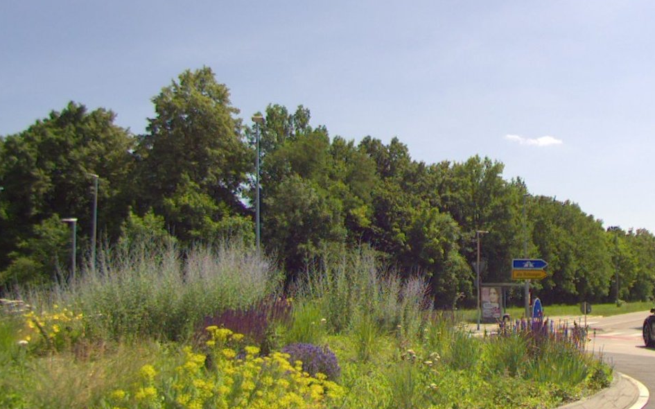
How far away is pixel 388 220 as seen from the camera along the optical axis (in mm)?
60552

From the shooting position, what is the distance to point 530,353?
8586mm

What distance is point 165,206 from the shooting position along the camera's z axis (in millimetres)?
50861

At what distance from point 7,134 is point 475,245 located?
4283 centimetres

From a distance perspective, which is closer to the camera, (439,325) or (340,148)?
(439,325)

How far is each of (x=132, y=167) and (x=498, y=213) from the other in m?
34.2

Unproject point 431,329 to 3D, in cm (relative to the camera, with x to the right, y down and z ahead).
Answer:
(168, 193, 1075)

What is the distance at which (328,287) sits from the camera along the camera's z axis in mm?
11453

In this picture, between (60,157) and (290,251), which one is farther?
(60,157)

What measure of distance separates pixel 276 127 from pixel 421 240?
48.2 ft

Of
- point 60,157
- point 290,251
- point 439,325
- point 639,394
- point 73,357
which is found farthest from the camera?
point 60,157

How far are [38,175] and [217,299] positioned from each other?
50.4 metres

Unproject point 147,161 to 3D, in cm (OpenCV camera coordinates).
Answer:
(-1306, -294, 5294)

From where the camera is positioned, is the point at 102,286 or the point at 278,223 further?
the point at 278,223

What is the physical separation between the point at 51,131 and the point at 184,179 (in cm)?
1424

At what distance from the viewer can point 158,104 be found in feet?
175

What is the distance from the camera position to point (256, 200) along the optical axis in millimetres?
51376

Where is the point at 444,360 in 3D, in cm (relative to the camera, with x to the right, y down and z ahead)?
(146, 187, 828)

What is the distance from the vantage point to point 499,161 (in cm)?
7275

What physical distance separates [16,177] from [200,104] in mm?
15325

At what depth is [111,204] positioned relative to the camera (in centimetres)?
5144

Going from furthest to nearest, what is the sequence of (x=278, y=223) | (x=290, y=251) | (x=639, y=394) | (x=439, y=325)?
(x=290, y=251) → (x=278, y=223) → (x=439, y=325) → (x=639, y=394)

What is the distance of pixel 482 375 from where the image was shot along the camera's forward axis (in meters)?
7.99
